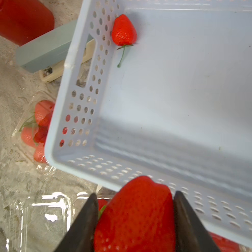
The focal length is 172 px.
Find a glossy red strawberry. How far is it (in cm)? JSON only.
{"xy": [135, 222], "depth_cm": 7.5}
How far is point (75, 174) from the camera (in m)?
0.187
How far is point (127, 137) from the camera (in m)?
0.263
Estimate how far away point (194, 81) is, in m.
0.245
